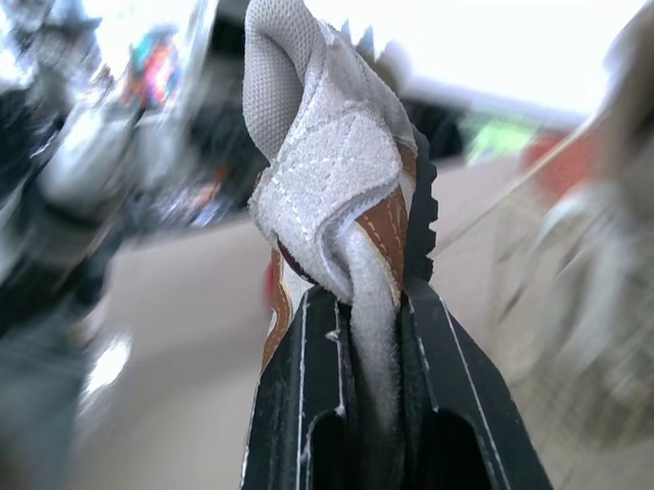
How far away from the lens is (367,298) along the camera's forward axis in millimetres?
68

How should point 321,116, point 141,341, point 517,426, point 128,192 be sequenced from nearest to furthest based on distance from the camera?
1. point 517,426
2. point 321,116
3. point 128,192
4. point 141,341

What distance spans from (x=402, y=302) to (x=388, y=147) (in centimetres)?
3.2

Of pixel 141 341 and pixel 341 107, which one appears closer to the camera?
pixel 341 107

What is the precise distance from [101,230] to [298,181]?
0.957ft

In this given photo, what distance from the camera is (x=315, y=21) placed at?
0.096m

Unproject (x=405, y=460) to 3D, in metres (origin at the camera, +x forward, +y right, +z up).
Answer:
(0.064, 0.013, -0.034)

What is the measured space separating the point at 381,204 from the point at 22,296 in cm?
33.7

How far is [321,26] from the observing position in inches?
3.82

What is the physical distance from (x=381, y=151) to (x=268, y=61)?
4.1 centimetres

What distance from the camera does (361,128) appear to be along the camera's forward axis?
0.278ft

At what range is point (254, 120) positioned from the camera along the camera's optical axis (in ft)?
0.327

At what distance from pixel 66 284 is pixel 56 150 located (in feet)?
0.375

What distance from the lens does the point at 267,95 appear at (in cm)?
9.9

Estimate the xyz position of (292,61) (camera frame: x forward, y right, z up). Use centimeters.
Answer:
(9.9, -0.8, 4.6)

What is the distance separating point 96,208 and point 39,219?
3.7cm

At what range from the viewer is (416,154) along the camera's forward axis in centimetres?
11.7

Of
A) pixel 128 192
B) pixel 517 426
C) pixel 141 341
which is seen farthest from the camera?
pixel 141 341

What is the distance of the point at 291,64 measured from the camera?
0.329 feet

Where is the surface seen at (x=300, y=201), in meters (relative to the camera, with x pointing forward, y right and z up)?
(0.077, -0.005, 0.009)

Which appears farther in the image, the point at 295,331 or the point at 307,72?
the point at 307,72

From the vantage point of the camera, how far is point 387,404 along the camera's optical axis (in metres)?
0.066
